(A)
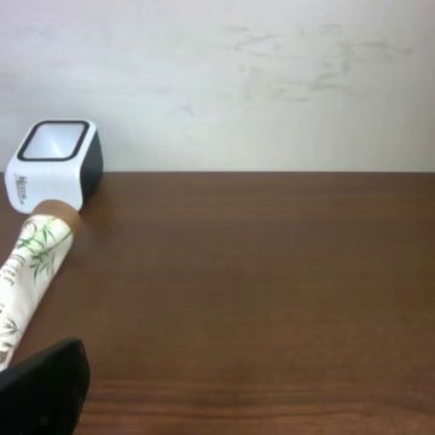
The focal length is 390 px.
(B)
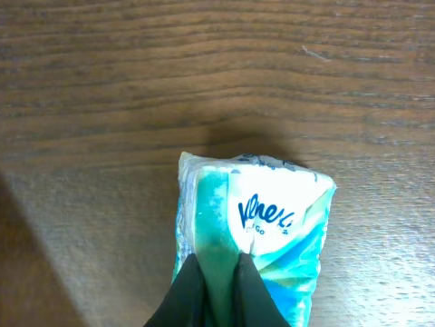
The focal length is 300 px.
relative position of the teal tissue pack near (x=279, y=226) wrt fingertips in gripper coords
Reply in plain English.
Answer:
To get to the teal tissue pack near (x=279, y=226): 2.0cm to the right, 1.4cm up and 0.4cm forward.
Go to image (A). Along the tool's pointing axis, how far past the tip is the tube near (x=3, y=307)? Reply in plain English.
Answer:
Approx. 17.1cm.
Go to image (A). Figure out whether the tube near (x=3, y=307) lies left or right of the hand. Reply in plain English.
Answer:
It's left for the tube near (x=3, y=307).
